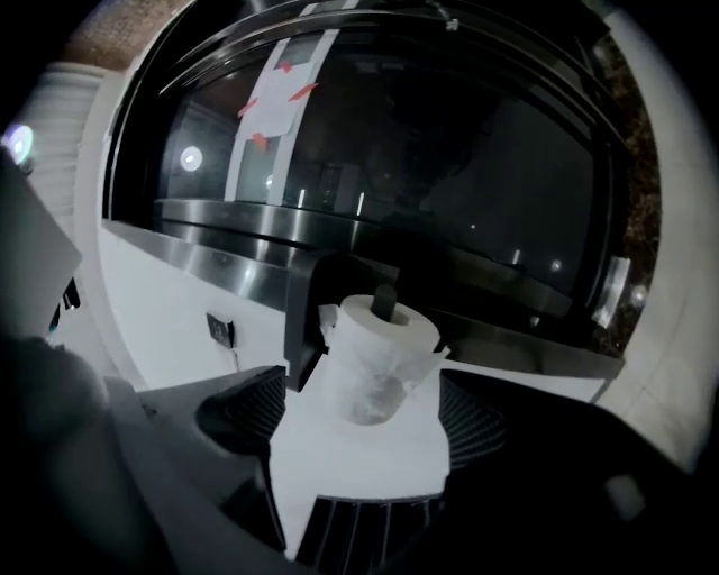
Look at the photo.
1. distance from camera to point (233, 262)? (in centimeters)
approx. 25.2 centimeters
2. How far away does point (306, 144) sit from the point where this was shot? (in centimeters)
approx. 37.5 centimeters
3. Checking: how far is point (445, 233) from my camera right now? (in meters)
approx. 0.386 meters
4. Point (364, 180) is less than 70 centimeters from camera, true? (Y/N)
Y
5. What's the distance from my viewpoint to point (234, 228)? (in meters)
approx. 0.464 meters
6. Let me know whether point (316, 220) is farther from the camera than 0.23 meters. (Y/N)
Y
